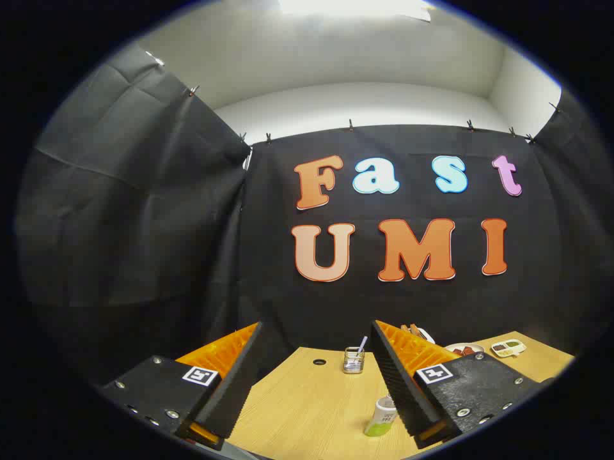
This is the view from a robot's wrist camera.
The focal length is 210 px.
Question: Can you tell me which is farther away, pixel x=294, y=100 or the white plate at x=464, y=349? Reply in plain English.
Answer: Pixel x=294, y=100 is the farther one.

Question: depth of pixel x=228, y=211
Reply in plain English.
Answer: It's roughly 103.7 centimetres from the lens.

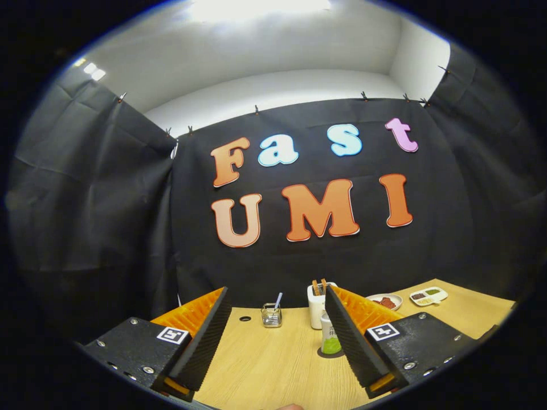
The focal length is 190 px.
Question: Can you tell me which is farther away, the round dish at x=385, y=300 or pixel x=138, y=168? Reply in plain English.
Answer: Pixel x=138, y=168 is the farther one.

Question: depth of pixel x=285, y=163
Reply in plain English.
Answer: It's roughly 99.1 centimetres from the lens.

